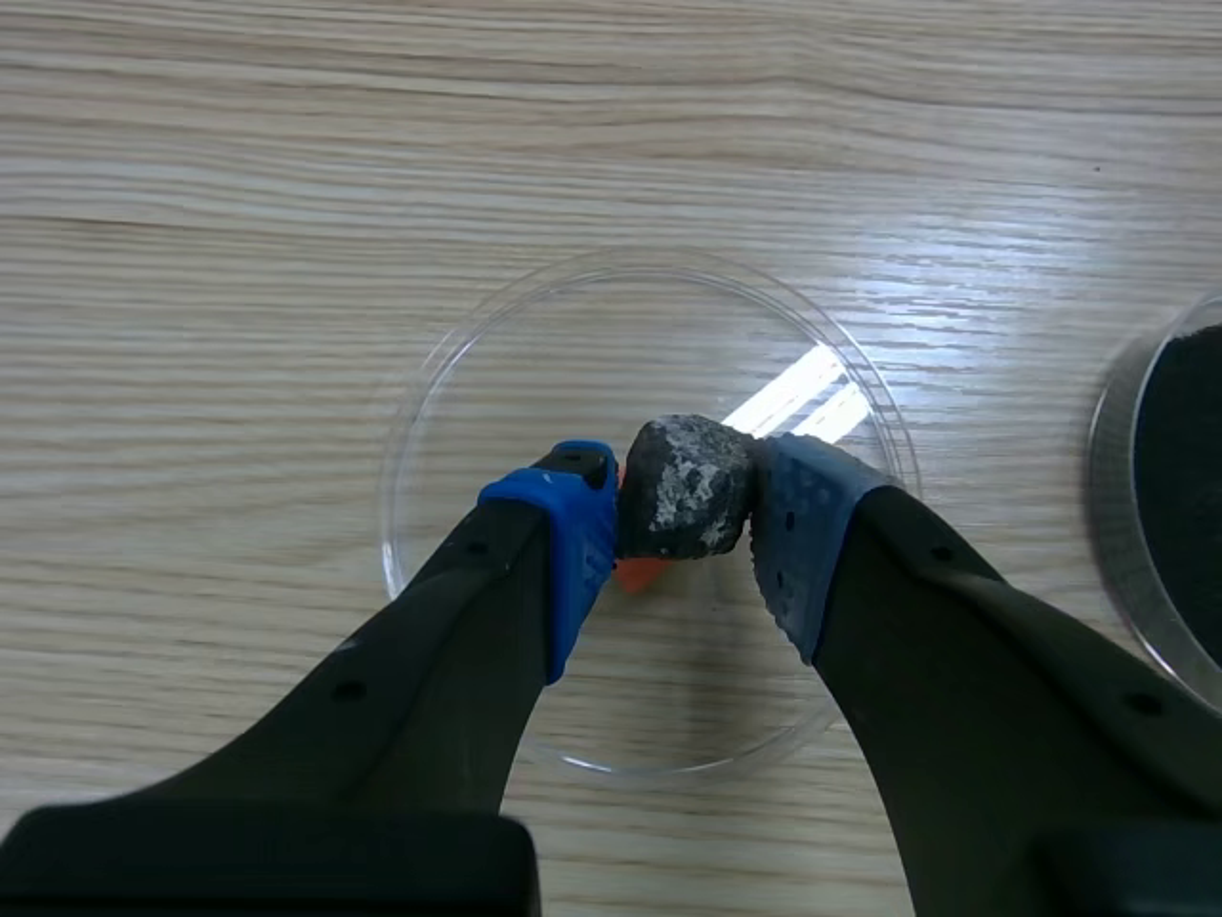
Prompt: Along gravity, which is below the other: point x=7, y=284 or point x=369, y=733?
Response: Point x=7, y=284

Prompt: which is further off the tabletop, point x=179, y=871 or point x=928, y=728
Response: Point x=179, y=871

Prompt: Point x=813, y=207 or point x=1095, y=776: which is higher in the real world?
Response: Point x=1095, y=776

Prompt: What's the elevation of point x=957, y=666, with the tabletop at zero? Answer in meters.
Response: About 0.045 m

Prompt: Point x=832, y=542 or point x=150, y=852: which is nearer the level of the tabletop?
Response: Point x=832, y=542

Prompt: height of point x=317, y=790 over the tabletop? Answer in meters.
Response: About 0.069 m

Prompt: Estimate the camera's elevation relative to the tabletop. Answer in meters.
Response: About 0.136 m

